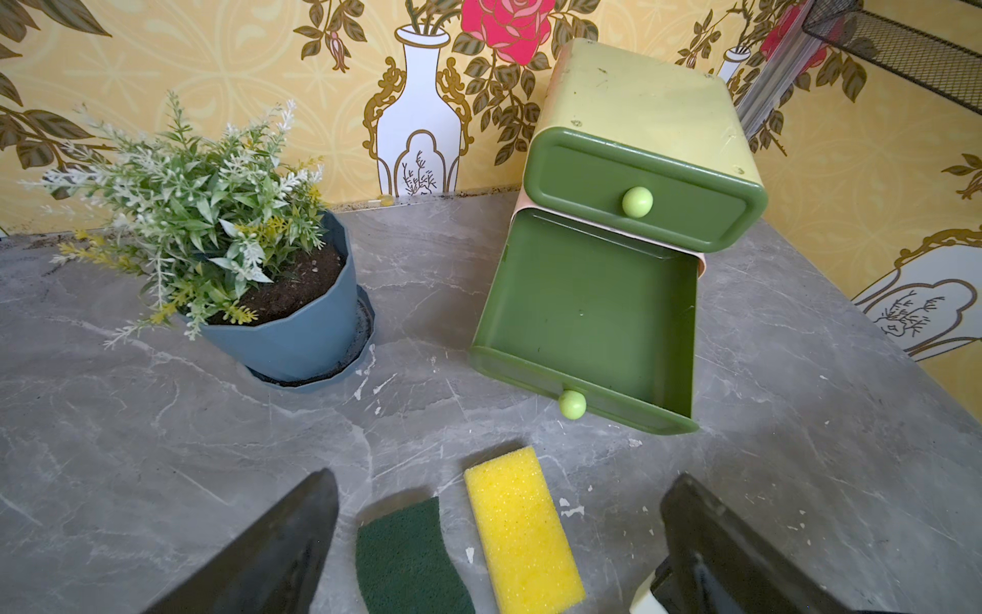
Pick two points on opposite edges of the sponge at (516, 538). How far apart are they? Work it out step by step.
Physical size: about 6.8 cm
Edges: (484, 550), (560, 523)
Apparent size = sqrt((560 - 484)^2 + (550 - 523)^2) = 81 px
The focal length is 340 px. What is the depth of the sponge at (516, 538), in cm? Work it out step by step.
Depth = focal length * physical size / apparent size = 340 * 6.8 / 81 = 28.5 cm
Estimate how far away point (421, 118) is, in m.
0.482
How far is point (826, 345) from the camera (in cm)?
49.6
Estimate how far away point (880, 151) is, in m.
0.549
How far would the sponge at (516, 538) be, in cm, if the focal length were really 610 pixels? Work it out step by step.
Depth = focal length * physical size / apparent size = 610 * 6.8 / 81 = 51.2 cm
